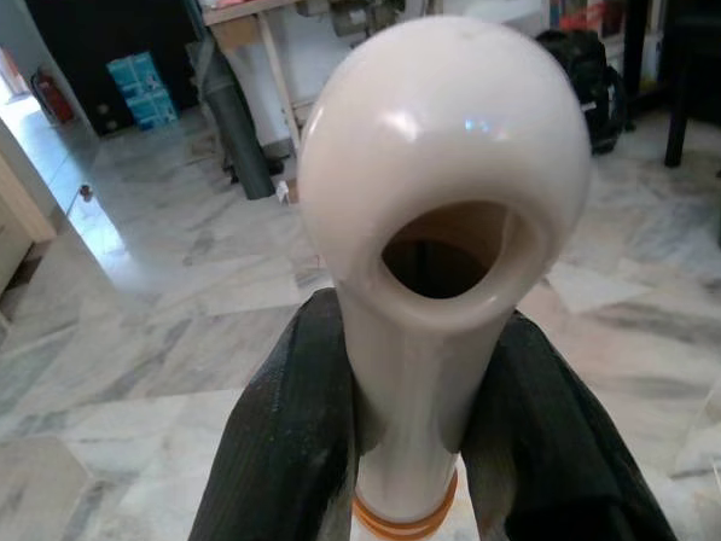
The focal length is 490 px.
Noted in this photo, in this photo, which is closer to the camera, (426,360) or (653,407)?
(426,360)

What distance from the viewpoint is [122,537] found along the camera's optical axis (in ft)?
2.92

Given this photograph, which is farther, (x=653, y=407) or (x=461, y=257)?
(x=653, y=407)

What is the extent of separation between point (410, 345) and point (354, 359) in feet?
0.04

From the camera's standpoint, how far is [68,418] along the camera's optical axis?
1159mm

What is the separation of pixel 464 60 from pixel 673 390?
1.02 meters

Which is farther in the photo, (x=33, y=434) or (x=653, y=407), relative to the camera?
(x=33, y=434)

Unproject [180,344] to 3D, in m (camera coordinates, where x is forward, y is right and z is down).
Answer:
(1.291, -0.467, 0.193)

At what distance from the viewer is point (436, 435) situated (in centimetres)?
7.9

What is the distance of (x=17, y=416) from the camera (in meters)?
1.20

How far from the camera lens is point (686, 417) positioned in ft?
2.76

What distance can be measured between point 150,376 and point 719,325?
1263mm

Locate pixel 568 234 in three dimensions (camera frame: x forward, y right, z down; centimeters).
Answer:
(6.5, 2.8, -0.5)

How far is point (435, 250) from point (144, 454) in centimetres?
113.1

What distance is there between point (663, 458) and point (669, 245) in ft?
1.95

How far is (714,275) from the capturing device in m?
1.07

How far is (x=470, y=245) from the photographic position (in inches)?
2.46

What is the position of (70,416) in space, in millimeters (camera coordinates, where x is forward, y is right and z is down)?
(1161, -677, 340)

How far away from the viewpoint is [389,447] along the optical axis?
80mm

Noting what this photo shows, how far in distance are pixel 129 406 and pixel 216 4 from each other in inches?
47.93

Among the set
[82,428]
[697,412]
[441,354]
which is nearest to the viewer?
[441,354]

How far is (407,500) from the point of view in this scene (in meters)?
0.10

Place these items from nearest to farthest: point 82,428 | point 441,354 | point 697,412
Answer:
point 441,354
point 697,412
point 82,428
